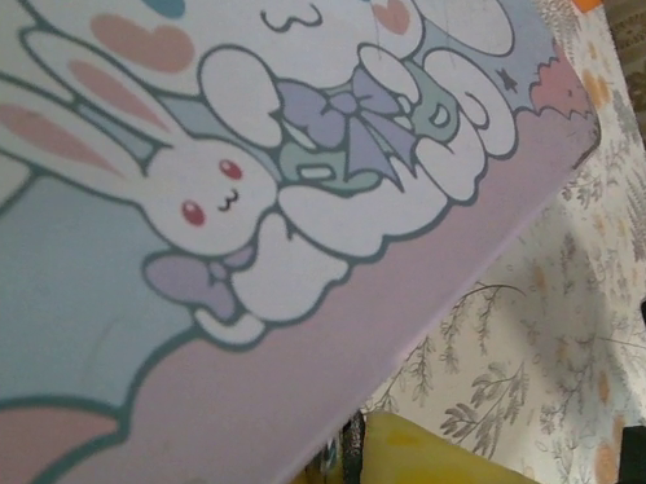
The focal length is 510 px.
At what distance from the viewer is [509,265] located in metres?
0.282

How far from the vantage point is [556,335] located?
0.305 metres

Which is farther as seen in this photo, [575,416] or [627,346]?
[627,346]

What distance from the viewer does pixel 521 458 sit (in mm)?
248

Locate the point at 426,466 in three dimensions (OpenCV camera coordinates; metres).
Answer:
(0.015, 0.032, 0.071)

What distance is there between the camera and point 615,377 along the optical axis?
0.359m

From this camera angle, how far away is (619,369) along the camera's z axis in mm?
368

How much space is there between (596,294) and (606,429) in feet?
0.311

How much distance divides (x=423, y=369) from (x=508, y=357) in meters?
0.074

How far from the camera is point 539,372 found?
280 mm

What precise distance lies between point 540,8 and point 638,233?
23.0 centimetres

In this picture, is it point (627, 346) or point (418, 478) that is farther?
point (627, 346)

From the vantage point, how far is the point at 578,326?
1.087 ft

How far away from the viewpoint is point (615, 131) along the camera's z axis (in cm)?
48.9

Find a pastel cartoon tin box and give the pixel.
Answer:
(233,181)

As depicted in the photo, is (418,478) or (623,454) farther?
(623,454)

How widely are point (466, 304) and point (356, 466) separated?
0.183m

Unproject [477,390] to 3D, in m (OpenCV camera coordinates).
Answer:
(0.072, 0.070, 0.234)
